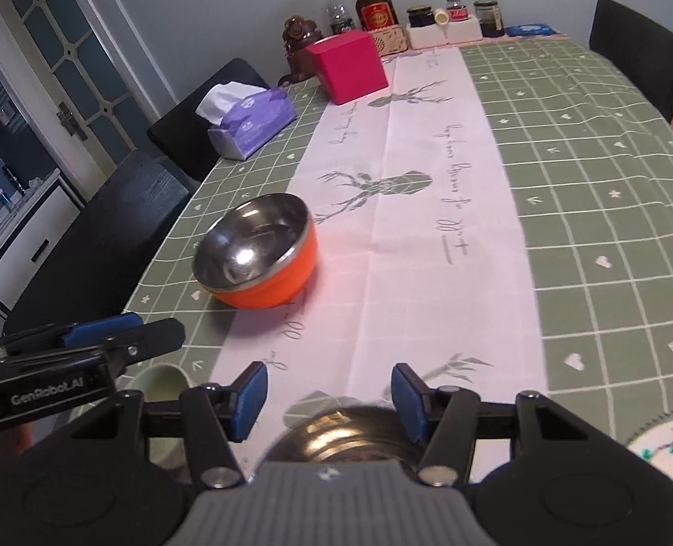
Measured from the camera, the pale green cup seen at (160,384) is 31 centimeters away.
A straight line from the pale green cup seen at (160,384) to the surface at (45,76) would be 191 centimeters long.
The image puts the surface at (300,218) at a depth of 36 centimeters.
